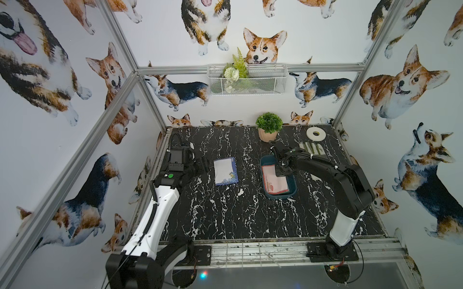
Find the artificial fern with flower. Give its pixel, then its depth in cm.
(232, 72), 83.2 cm
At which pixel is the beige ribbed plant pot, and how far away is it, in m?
(268, 137), 1.107 m
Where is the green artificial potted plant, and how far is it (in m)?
(268, 124), 1.013 m
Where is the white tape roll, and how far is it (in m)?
(314, 134), 1.189 m
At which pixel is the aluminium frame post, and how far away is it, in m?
(127, 50), 0.847 m
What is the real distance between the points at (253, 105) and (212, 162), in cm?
44.0
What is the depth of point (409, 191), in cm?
73.7
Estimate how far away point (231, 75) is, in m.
0.85
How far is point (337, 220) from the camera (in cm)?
59.4
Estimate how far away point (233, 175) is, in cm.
99.6
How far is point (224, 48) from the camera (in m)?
0.88
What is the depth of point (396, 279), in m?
0.71
